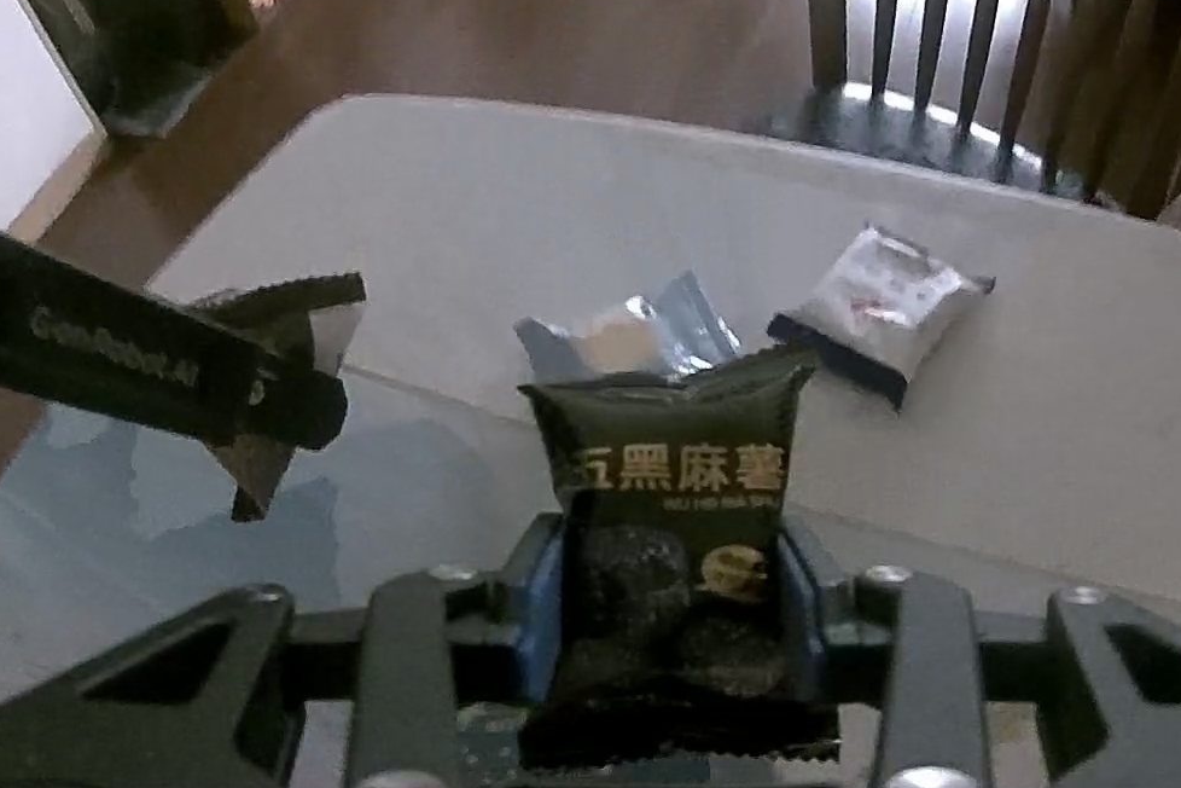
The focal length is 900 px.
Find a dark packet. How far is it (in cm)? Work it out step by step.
Location: (667, 476)
Opposite edges: (661, 377), (678, 751)
Apparent span = √((678 - 661)² + (751 - 377)²) = 374 px
Real span ≈ 6.0 cm
Depth = focal length · real span / apparent span = 900 · 6.0 / 374 = 14.4 cm
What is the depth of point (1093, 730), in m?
0.066
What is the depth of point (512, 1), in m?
1.964
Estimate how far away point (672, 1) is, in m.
1.889
